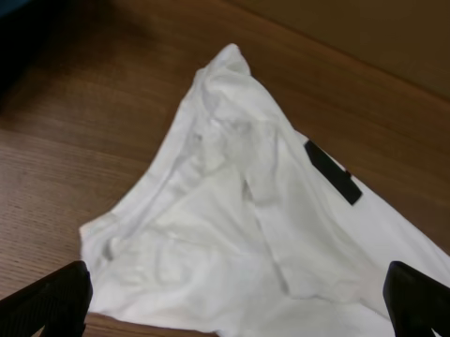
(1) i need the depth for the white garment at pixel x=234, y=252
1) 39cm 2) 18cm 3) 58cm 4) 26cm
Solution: 4
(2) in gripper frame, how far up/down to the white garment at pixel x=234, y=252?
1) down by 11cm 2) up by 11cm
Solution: 1
